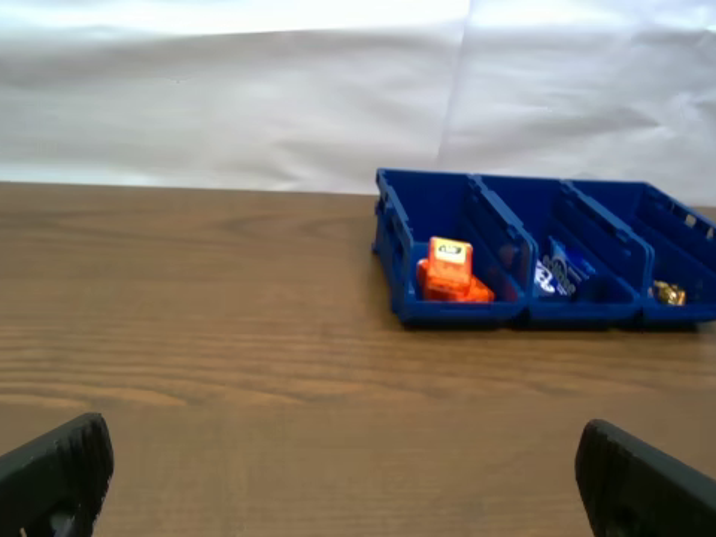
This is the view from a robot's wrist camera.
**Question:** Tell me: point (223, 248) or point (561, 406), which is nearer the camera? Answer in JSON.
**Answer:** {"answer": "point (561, 406)"}

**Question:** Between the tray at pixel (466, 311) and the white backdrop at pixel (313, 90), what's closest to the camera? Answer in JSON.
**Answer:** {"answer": "tray"}

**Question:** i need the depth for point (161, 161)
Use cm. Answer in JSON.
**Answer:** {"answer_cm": 56.7}

